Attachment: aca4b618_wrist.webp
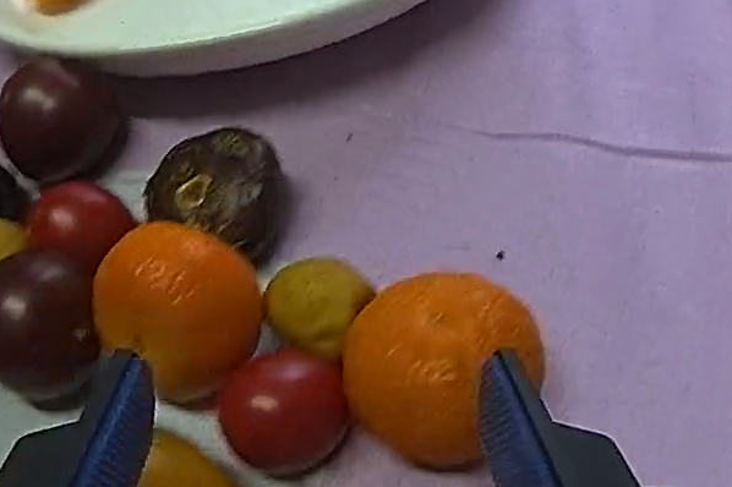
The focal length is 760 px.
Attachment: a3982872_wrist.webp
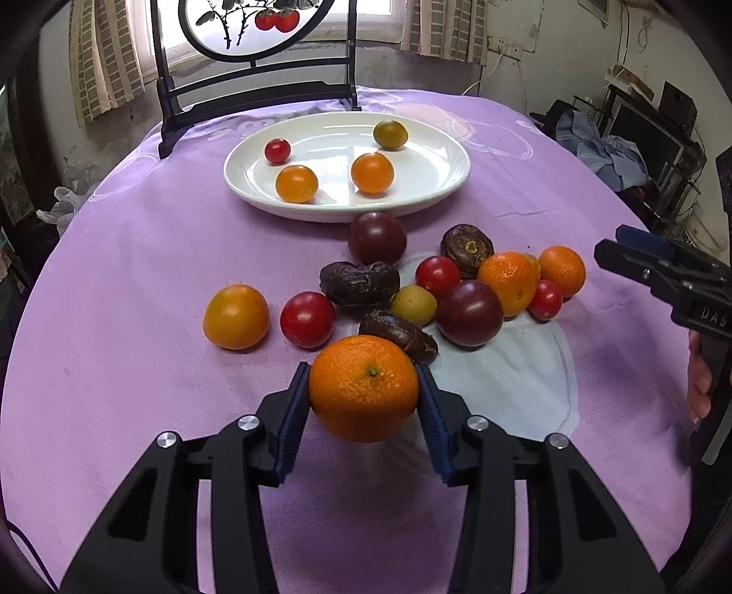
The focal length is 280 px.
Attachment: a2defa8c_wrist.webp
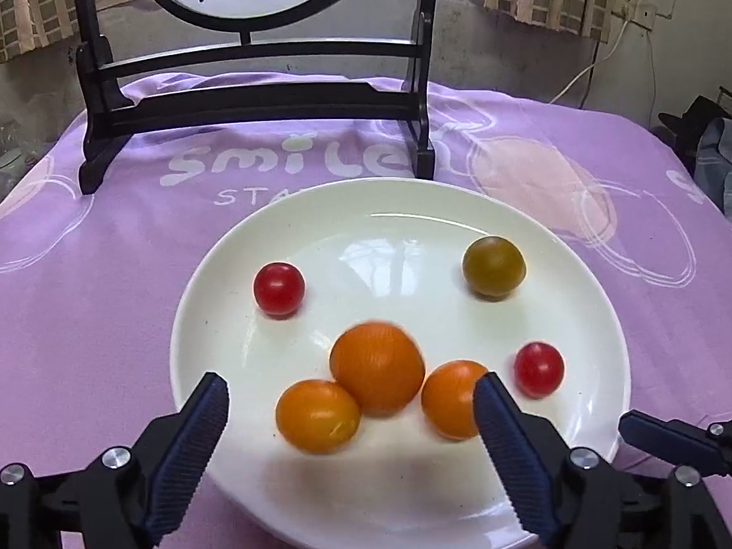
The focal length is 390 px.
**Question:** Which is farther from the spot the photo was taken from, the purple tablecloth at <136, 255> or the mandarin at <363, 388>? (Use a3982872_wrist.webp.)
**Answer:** the purple tablecloth

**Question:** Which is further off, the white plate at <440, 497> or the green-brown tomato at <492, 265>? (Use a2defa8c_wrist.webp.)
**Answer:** the green-brown tomato

